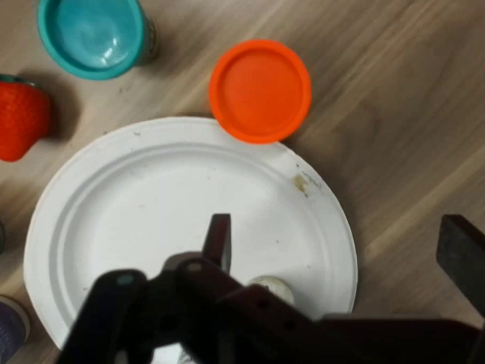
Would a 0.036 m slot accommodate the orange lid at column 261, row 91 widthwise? no
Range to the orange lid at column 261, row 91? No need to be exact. 0.19 m
